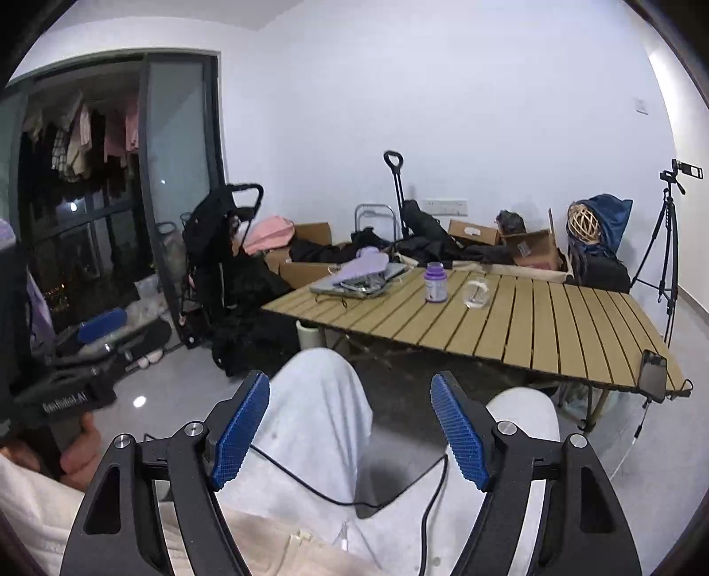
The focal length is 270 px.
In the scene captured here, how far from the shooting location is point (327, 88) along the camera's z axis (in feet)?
4.644

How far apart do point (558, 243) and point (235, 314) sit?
1633 mm

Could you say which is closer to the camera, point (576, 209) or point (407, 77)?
point (576, 209)

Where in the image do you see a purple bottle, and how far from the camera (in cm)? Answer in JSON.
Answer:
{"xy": [434, 282], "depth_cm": 69.0}

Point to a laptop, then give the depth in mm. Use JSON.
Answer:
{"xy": [350, 286], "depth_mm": 809}

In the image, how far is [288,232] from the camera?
178.6cm

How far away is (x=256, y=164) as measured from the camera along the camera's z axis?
182.7 cm

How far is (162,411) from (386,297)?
1260mm

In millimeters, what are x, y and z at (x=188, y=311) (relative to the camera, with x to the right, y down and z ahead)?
(-1041, 83, 1512)

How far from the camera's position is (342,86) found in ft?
4.463

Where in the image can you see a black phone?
[652,375]

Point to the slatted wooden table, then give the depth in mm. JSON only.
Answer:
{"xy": [510, 328], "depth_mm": 514}

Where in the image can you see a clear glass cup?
[477,293]

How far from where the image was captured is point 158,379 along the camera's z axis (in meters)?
1.340

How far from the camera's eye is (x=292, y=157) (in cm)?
177.5

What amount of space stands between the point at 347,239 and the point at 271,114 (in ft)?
3.925

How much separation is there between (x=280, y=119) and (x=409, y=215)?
1.312 metres

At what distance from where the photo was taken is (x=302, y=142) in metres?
1.683

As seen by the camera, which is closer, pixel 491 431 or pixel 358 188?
pixel 491 431

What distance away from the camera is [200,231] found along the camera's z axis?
1.033 metres

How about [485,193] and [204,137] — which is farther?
[204,137]

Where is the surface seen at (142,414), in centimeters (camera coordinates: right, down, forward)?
(-111.6, 62.2, 103.1)
